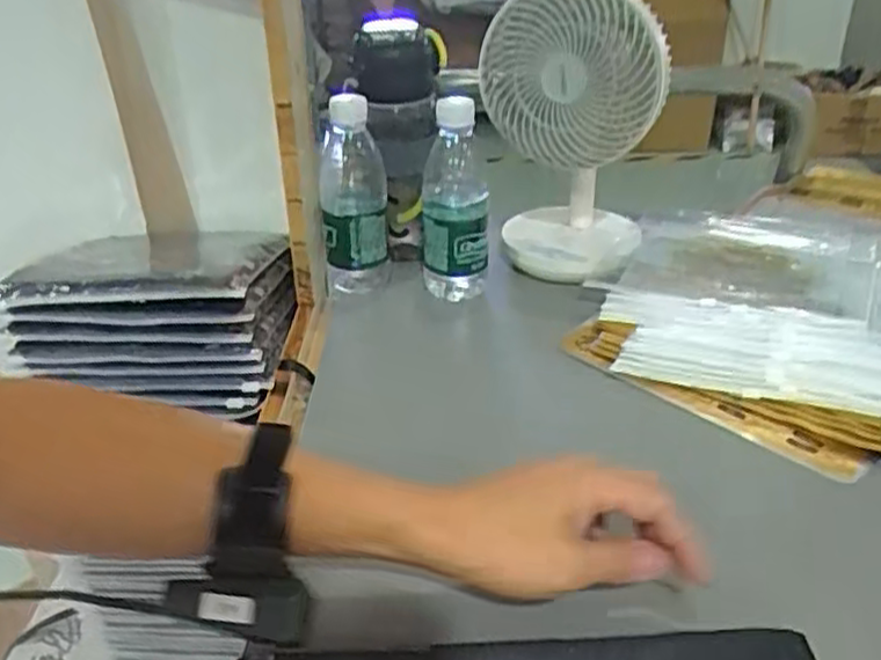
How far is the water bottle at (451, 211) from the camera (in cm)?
72.8
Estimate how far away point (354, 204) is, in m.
0.711
